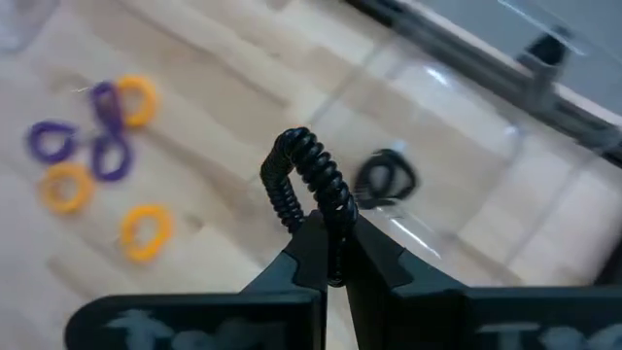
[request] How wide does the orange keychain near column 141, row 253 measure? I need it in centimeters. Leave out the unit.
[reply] 5.2
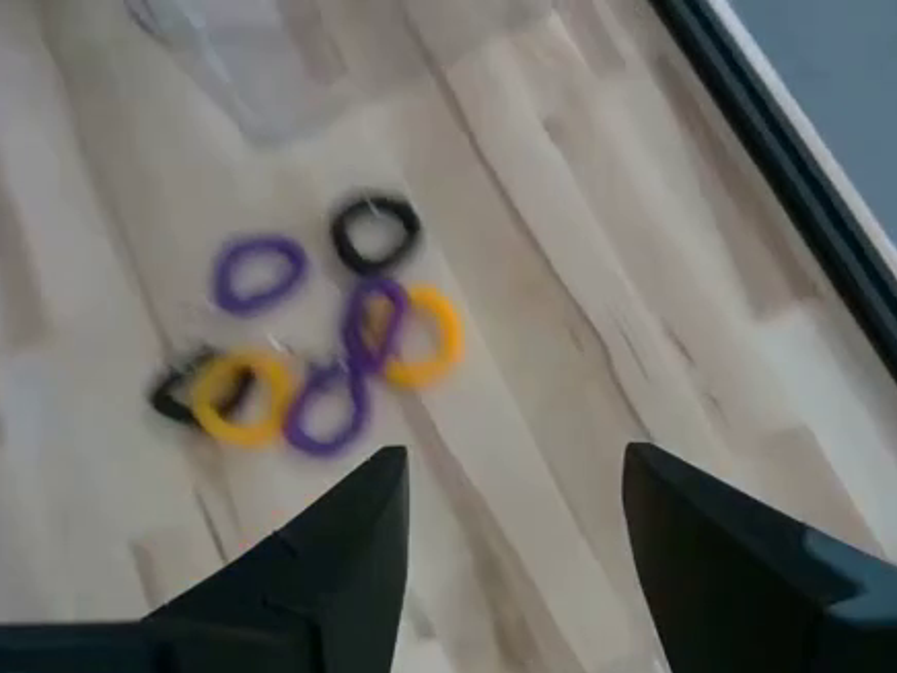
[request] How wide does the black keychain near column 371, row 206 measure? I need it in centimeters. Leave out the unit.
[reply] 4.9
